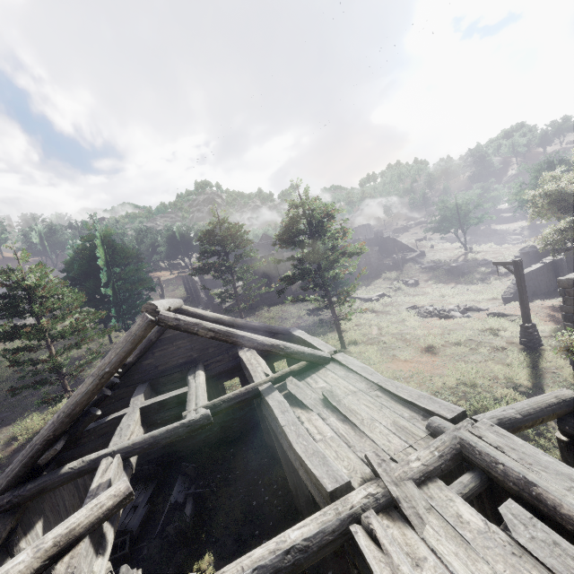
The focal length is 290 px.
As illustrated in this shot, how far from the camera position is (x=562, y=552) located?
3.00 m

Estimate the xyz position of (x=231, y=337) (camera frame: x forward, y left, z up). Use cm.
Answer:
(793, 152, -140)

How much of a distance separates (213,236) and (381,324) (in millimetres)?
15673

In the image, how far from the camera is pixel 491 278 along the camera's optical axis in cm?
3350

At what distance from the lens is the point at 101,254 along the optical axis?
896 inches

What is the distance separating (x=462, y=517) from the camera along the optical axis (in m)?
3.60

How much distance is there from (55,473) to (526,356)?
1975 cm

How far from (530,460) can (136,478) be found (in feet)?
42.2

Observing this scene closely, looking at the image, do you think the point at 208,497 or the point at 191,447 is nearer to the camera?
the point at 208,497

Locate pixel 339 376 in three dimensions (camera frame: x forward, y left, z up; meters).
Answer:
(7.91, -1.45, -2.46)

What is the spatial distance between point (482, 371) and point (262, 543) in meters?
12.0

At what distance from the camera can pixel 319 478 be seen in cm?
455

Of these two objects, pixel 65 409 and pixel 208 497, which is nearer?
pixel 65 409

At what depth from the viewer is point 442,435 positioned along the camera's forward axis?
468 cm

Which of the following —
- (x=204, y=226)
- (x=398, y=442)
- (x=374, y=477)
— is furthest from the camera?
(x=204, y=226)

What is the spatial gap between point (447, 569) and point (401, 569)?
1.72 ft

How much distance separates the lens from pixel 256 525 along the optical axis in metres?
9.35

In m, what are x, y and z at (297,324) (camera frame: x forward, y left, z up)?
(27.02, -0.97, -3.50)

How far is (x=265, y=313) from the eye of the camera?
30969 mm

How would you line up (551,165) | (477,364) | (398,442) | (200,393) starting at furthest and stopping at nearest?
(551,165) → (477,364) → (200,393) → (398,442)

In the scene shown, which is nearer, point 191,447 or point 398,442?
point 398,442

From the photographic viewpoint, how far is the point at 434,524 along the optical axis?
143 inches

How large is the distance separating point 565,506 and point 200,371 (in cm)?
1013
